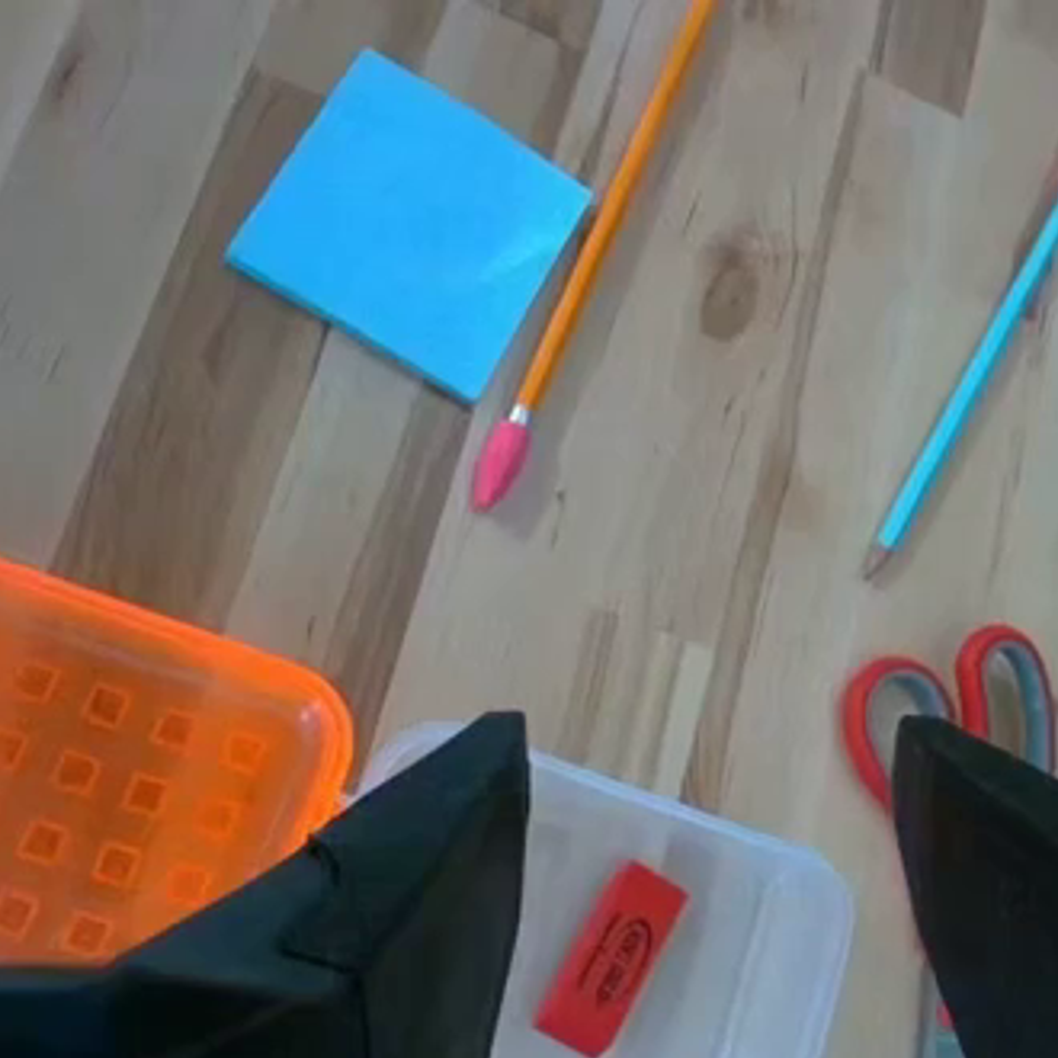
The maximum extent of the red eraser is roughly 5.0 centimetres.
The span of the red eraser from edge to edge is 2.2 centimetres.
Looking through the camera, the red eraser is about 27.9 centimetres away.
